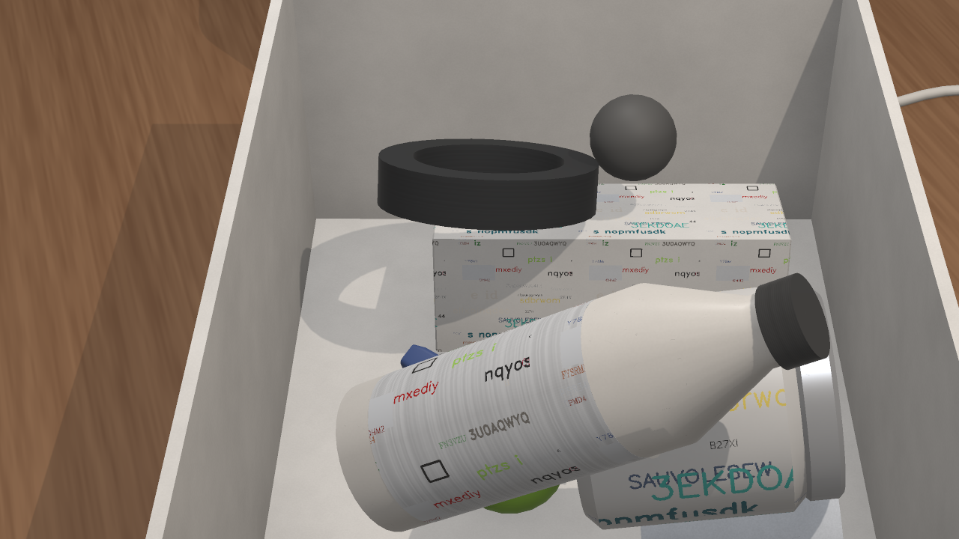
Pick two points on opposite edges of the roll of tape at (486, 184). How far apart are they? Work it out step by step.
Physical size ≈ 10.7 cm
Edges: (377, 180), (597, 189)
Apparent size = √((597 - 377)² + (189 - 180)²) = 220 px
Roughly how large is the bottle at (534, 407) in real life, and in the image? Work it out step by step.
Physical size ≈ 18.3 cm
Edges: (342, 471), (823, 311)
Apparent size = √((823 - 342)² + (471 - 311)²) = 507 px
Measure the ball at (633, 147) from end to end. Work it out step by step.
Physical size ≈ 4.2 cm
Edges: (633, 94), (633, 180)
Apparent size = 180 - 94 = 86 px
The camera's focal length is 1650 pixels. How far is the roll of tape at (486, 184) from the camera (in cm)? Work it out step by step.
Depth = focal length · physical size / apparent size = 1650 · 10.7 / 220 = 80.2 cm
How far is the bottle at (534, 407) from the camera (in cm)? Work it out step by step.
Depth = focal length · physical size / apparent size = 1650 · 18.3 / 507 = 59.6 cm
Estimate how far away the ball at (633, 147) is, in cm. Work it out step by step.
Depth = focal length · physical size / apparent size = 1650 · 4.2 / 86 = 80.6 cm
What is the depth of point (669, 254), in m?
0.828
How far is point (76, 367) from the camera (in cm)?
87.8
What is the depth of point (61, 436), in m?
0.840
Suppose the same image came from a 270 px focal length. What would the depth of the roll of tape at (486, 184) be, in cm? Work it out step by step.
Depth = focal length · physical size / apparent size = 270 · 10.7 / 220 = 13.1 cm
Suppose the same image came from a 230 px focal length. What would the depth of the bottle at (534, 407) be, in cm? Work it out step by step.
Depth = focal length · physical size / apparent size = 230 · 18.3 / 507 = 8.3 cm
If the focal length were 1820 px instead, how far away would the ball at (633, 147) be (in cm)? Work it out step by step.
Depth = focal length · physical size / apparent size = 1820 · 4.2 / 86 = 88.9 cm
